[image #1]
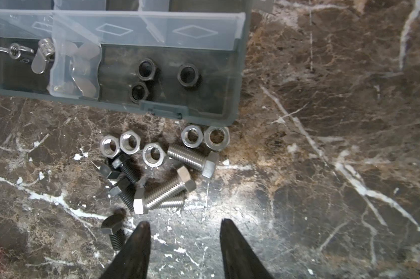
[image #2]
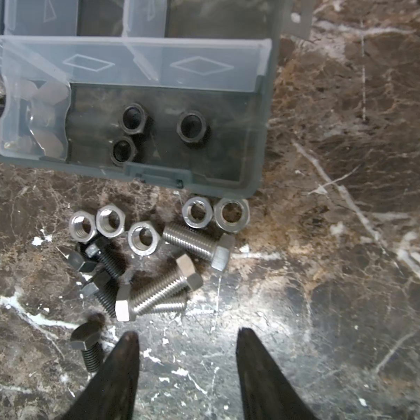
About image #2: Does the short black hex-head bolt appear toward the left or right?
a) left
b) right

a

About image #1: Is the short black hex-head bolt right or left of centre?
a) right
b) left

b

